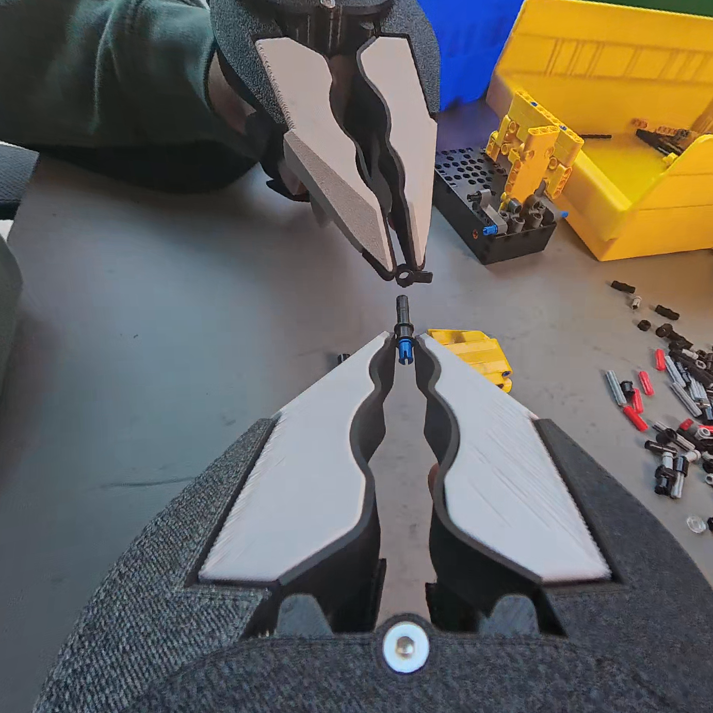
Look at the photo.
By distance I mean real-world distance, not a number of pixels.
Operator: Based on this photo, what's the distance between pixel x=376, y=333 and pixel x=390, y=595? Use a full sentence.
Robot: Measured point to point, pixel x=376, y=333 and pixel x=390, y=595 are 14 cm apart.
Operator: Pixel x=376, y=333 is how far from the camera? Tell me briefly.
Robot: The photo places pixel x=376, y=333 at a depth of 25 cm.
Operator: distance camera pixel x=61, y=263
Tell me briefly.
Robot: The depth of pixel x=61, y=263 is 26 cm.
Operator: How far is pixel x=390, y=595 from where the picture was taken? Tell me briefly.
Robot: Pixel x=390, y=595 has a depth from the camera of 16 cm.
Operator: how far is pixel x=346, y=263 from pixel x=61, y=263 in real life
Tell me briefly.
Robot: The 3D distance between pixel x=61, y=263 and pixel x=346, y=263 comes to 16 cm.
